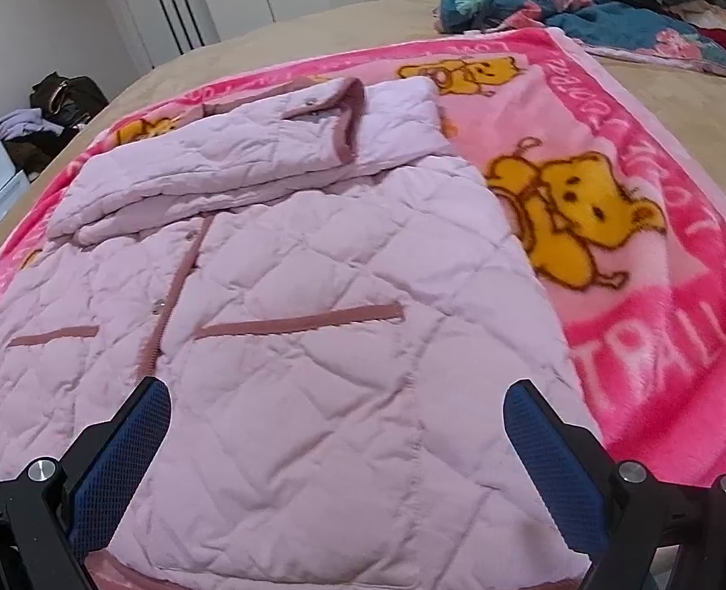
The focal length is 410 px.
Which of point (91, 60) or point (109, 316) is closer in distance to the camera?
point (109, 316)

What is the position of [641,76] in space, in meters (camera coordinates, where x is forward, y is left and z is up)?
(0.523, -0.496, 0.368)

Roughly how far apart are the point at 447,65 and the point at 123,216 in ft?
1.861

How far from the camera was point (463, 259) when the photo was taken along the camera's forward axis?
26.6 centimetres

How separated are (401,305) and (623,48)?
2.564 feet

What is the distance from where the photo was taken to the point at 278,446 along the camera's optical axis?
0.200 metres

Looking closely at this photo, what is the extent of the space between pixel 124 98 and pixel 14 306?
1.175 meters

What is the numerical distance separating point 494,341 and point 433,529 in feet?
0.341

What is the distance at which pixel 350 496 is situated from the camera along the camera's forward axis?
0.174 meters

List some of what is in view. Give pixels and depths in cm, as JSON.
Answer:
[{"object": "blanket", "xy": [676, 311], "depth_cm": 21.9}]

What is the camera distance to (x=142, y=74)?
2904 millimetres

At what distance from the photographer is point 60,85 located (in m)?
1.663

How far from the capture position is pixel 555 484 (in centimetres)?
8.0

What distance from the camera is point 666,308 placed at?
0.705 ft

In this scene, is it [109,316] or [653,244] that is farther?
[109,316]

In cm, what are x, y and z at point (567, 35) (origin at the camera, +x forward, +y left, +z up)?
(66.3, -44.4, 53.4)

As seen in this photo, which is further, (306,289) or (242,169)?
(242,169)

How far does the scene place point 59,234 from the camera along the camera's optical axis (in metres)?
0.432
